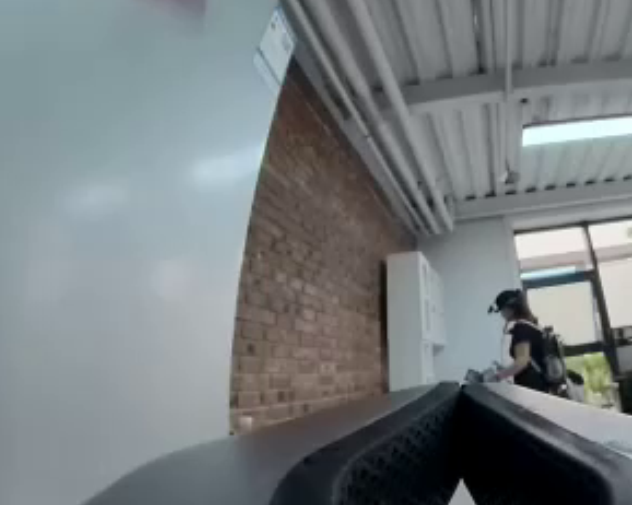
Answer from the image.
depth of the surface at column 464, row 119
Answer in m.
Around 2.291 m.

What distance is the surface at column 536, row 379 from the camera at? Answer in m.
Close to 1.775 m.

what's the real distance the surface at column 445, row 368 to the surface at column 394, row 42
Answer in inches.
My estimate is 112.2 in.

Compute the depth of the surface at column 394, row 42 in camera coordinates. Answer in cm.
179.2 cm or so.

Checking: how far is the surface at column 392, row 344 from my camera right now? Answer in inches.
It's 88.0 in away.

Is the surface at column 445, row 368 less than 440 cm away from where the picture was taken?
yes

